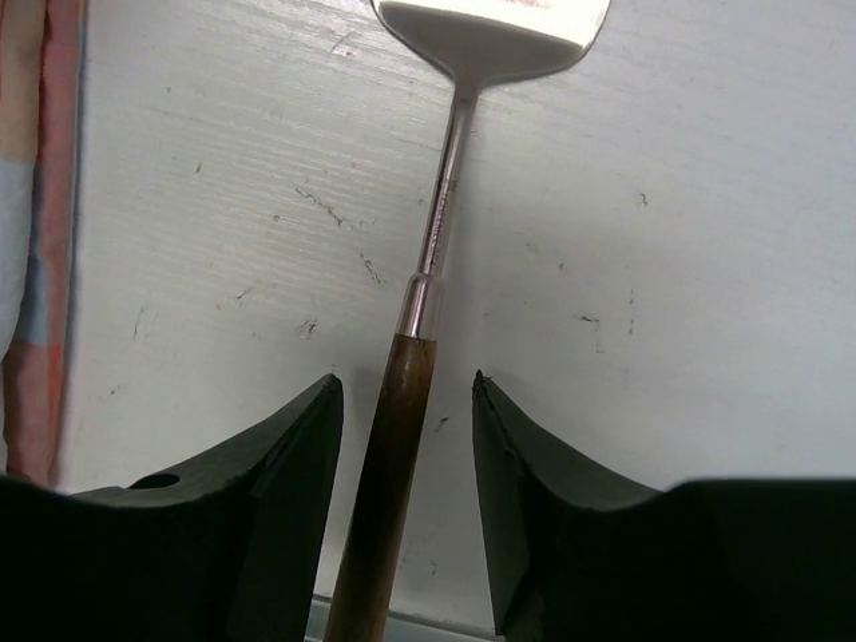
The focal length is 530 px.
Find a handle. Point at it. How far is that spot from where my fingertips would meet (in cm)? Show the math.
Where the fingertips would meet: at (406, 387), depth ≈ 14.9 cm
Handle: at (369, 561), depth ≈ 12.1 cm
Forward = object depth - fingertip depth = 12.1 - 14.9 = -2.8 cm
Right of the fingertips ≈ -0.7 cm
Down from the fingertips ≈ 3.7 cm
Total distance = √(forward² + right² + down²) = √((-2.8)² + (-0.7)² + 3.7²) = 4.7 cm
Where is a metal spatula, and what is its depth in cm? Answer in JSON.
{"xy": [486, 43], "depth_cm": 12.9}
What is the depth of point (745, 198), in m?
0.142
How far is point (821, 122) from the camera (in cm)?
13.5
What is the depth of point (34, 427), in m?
0.163
